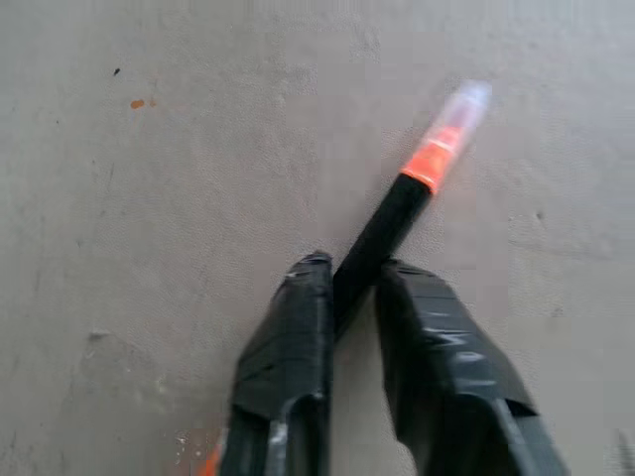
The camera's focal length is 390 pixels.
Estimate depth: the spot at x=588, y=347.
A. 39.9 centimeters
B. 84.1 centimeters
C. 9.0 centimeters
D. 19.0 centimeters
C
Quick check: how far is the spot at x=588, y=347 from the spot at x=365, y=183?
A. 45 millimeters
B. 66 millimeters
B
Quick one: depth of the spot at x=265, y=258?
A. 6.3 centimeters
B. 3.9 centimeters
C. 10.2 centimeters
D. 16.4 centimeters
C
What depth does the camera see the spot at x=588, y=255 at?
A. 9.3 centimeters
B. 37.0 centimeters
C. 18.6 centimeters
A
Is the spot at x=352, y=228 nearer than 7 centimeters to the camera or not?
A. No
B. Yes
A
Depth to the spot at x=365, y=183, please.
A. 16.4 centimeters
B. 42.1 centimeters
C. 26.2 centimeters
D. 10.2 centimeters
D
